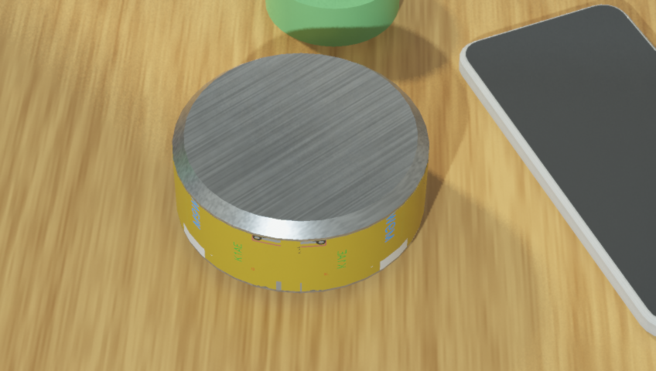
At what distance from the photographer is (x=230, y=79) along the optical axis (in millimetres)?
550

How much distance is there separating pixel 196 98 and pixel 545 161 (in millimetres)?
123

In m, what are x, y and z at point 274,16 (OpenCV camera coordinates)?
(-0.020, -0.064, 0.618)

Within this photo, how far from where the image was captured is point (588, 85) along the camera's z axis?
1.933 ft

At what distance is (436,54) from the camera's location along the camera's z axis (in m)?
0.611

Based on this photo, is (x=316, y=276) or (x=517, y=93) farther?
(x=517, y=93)

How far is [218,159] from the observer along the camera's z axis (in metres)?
0.525

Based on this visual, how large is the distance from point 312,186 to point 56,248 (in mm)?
93

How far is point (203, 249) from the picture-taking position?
533 mm

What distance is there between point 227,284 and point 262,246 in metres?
0.028

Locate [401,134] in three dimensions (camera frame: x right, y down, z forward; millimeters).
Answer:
(24, -17, 534)

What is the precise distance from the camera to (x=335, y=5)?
0.600 metres

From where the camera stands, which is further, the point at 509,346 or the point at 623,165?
the point at 623,165

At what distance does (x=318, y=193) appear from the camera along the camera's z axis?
51.6cm

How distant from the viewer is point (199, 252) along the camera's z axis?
0.538 m

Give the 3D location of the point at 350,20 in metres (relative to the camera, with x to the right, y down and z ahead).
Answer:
(0.008, -0.062, 0.604)

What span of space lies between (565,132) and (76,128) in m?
0.174

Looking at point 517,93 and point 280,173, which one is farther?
point 517,93

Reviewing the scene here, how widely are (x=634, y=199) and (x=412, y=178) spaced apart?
0.270 ft

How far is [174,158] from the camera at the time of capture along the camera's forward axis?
0.530 m

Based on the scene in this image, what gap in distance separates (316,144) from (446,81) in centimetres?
8.9
